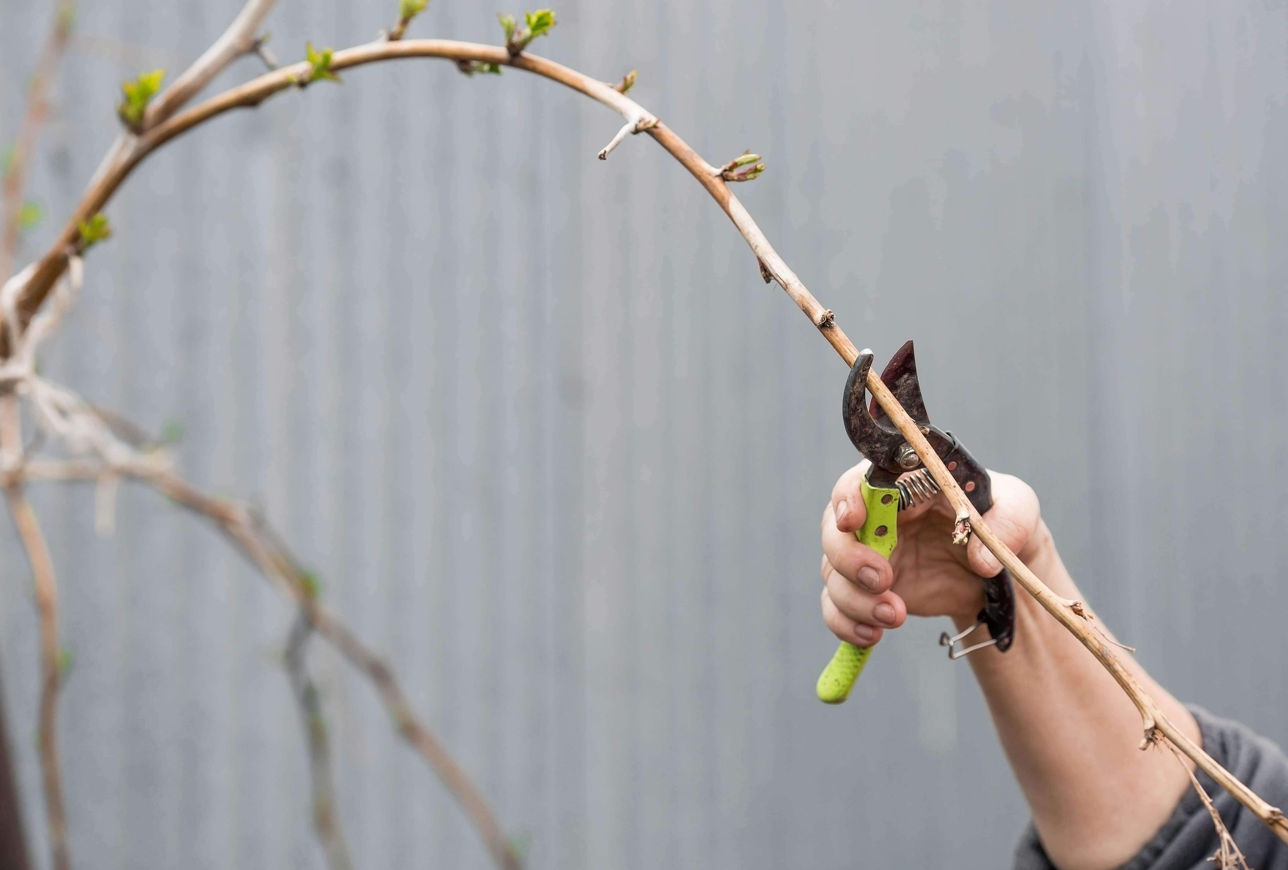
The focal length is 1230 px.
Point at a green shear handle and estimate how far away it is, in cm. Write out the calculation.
Position in the image: (881, 544)
Edges: (835, 701), (886, 490)
Span in pixels = sqrt((886 - 835)^2 + (701 - 490)^2) = 217 px
Physical span: about 12.4 cm
Distance from the camera = focal length * physical span / span in pixels = 1230 * 12.4 / 217 = 70.3 cm
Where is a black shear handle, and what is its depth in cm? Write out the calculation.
Position in the image: (982, 504)
Edges: (951, 435), (1007, 649)
Span in pixels = sqrt((1007 - 951)^2 + (649 - 435)^2) = 221 px
Physical span: about 13.1 cm
Distance from the camera = focal length * physical span / span in pixels = 1230 * 13.1 / 221 = 72.9 cm
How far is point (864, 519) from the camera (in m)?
0.687
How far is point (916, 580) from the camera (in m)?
0.838
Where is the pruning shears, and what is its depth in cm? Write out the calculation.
Position in the image: (902, 494)
Edges: (894, 355), (948, 656)
Span in pixels = sqrt((948 - 894)^2 + (656 - 355)^2) = 306 px
Physical span: about 16.8 cm
Distance from the camera = focal length * physical span / span in pixels = 1230 * 16.8 / 306 = 67.5 cm
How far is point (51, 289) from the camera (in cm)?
80.3
